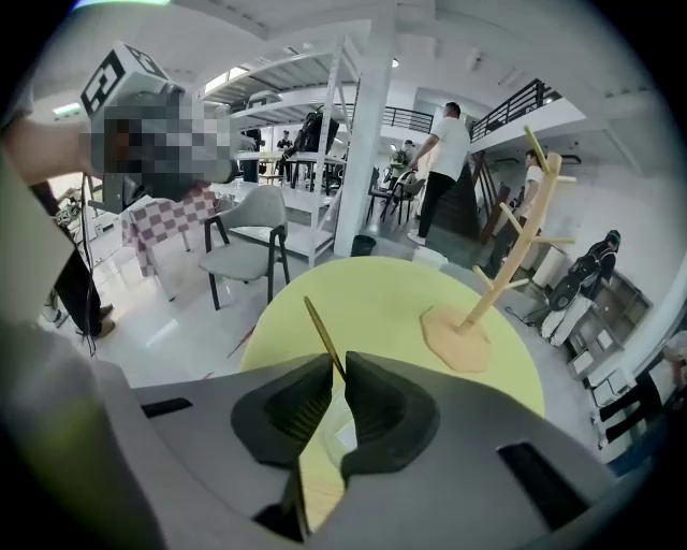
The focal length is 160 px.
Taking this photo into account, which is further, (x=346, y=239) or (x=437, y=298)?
(x=346, y=239)

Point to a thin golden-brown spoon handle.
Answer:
[320,333]

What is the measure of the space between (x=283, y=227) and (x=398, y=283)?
0.697 metres

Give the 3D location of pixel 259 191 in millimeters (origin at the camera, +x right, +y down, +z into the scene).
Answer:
(-529, -514, 907)

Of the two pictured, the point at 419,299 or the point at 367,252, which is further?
the point at 367,252

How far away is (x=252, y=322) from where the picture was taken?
1.054 metres

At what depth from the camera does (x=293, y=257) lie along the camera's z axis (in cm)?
178.9

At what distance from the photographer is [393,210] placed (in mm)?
3000

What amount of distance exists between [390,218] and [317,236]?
150.5cm

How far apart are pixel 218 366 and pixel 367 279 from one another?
1.061 m

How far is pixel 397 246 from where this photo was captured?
1825 mm

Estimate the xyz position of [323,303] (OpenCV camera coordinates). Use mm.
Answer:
(-35, 58, 301)

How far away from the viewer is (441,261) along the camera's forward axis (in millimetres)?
1367

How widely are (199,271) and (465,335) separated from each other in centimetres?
203.1

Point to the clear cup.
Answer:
(341,430)

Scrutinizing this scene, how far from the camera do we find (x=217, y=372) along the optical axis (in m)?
0.742

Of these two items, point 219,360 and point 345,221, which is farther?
point 345,221

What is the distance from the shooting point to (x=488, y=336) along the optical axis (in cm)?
26.4

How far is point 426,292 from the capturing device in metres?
0.375
